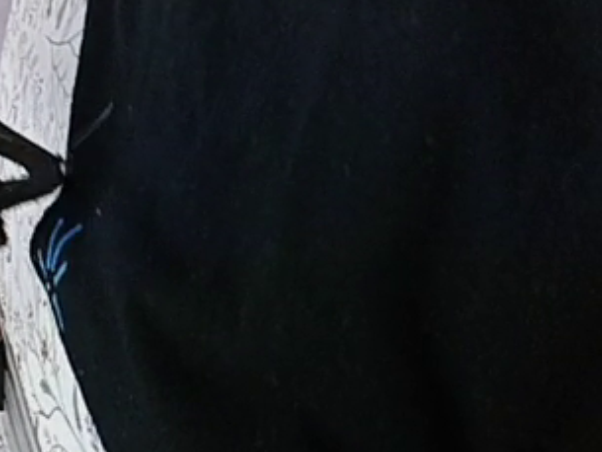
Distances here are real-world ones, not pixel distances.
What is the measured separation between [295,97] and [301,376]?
59 mm

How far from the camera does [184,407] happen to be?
16.1cm

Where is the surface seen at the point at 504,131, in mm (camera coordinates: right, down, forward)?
(32, -15, 101)

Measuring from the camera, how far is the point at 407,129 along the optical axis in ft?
0.39

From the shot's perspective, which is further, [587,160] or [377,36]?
[377,36]

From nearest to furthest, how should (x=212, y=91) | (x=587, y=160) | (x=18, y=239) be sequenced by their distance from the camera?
1. (x=587, y=160)
2. (x=212, y=91)
3. (x=18, y=239)

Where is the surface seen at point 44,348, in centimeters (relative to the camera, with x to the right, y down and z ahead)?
(-15.4, 7.2, 37.9)

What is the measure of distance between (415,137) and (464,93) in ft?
0.04

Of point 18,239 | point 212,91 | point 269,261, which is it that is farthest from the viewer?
point 18,239

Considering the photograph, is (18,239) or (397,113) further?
(18,239)

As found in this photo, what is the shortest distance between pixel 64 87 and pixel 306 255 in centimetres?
28.6

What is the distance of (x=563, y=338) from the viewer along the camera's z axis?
9.0 cm

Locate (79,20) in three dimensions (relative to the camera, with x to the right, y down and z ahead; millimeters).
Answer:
(-125, -117, 357)

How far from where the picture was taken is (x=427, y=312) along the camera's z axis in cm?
11.3

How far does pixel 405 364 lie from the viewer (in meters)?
0.12

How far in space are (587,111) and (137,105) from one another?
15.3cm

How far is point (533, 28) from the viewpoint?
0.319 ft

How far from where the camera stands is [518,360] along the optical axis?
0.317 ft

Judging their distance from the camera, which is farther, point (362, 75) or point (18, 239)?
point (18, 239)

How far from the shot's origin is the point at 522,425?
0.10 meters

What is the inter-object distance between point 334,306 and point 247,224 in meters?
0.04

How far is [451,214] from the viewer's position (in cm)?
10.9
